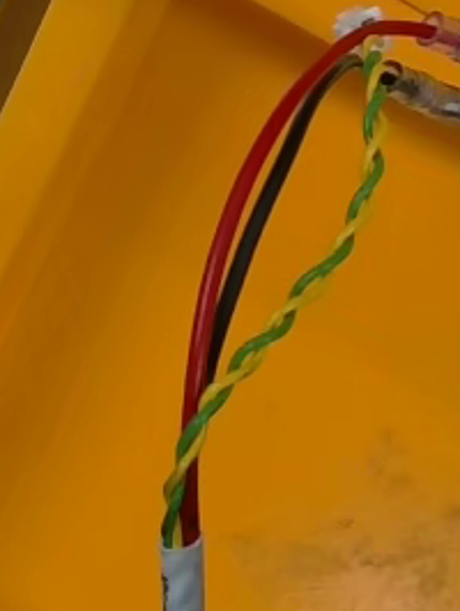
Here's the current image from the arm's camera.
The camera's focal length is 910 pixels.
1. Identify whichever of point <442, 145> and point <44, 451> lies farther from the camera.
point <44, 451>
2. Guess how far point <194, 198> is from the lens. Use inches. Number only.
10.9
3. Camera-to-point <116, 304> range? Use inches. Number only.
11.4
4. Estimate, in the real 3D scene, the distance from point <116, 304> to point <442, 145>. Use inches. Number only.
4.4
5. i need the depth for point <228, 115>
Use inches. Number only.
10.5
